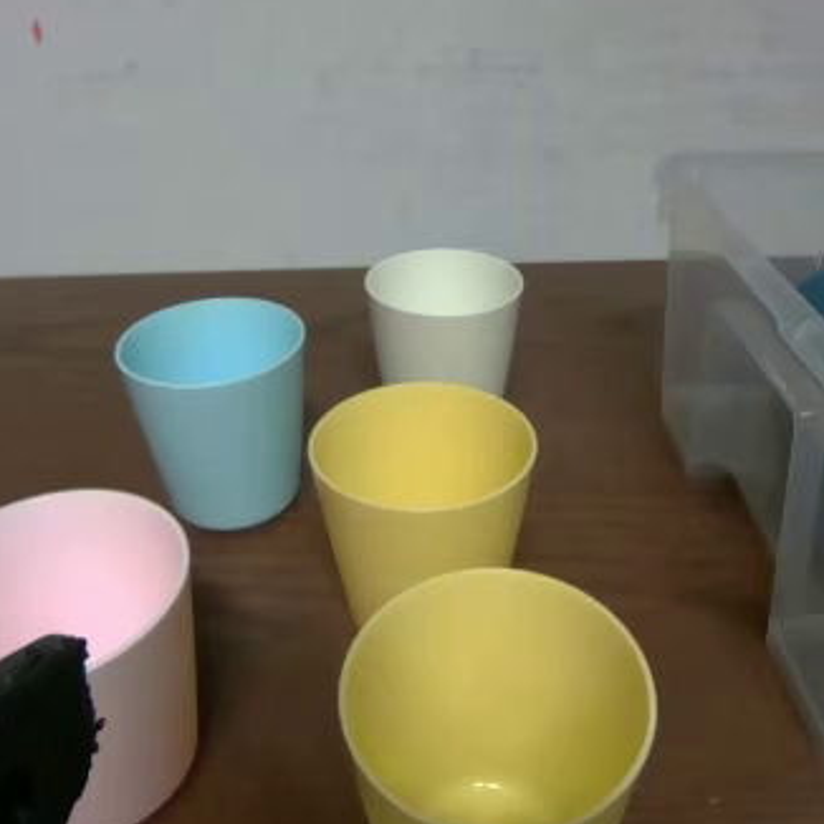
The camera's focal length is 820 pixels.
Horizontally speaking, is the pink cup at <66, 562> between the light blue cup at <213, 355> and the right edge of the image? no
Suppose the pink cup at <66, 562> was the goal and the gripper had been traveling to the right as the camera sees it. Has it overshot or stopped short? overshot
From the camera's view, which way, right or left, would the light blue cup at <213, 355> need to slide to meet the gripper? right
